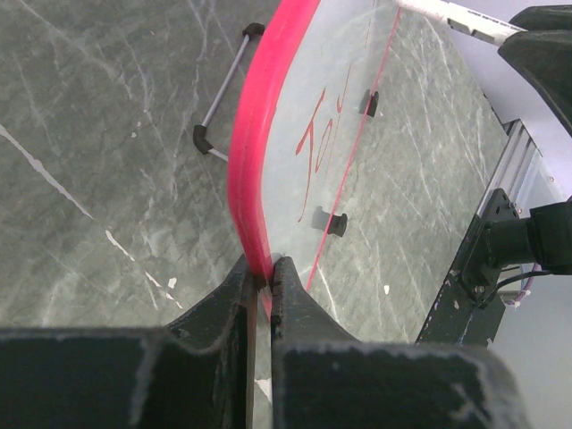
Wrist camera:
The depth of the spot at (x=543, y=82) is 18.1 centimeters.
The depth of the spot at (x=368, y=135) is 46.5 centimeters.
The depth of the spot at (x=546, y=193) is 72.0 centimeters.
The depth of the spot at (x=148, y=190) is 30.4 centimeters.
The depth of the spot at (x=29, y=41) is 27.4 centimeters.
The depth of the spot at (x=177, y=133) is 32.6 centimeters.
